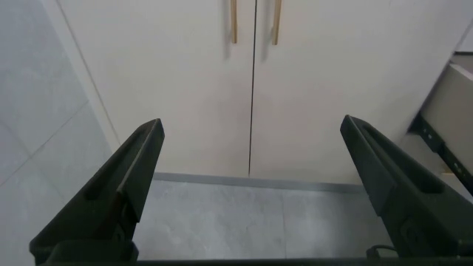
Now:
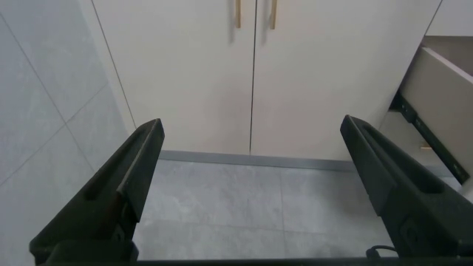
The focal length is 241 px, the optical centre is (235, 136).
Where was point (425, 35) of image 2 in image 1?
[456, 51]
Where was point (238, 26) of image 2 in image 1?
[234, 42]
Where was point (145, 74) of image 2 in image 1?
[129, 93]
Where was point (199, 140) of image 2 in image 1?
[192, 163]
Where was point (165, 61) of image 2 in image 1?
[150, 79]
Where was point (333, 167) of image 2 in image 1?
[341, 189]
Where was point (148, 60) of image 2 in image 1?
[132, 77]
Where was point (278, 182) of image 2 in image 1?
[280, 206]
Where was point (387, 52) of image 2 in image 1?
[409, 69]
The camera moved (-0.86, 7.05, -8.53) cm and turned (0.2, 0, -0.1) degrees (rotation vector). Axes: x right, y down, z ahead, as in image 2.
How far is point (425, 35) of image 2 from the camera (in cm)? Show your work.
Same point in image 1: (456, 51)
Lens distortion: too large to triangulate
Estimated depth ≈ 55.2 cm
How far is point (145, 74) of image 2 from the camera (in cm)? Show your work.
Same point in image 1: (129, 93)
Lens distortion: small
Corrected for the turn = (129, 93) rotated by (-0.2, 0, 0.1) degrees = (129, 94)
Parallax in y = 94 - 74 = 20 px
Pixels from centre = 94 - 136 = -42 px
Depth = (focal length * move down - pixels from centre * move ahead) / parallax = (241 * 7.05 - (-42) * (-8.53)) / 20 = (1699.05 - 358.26) / 20 = 1340.79 / 20 = 67.0 cm
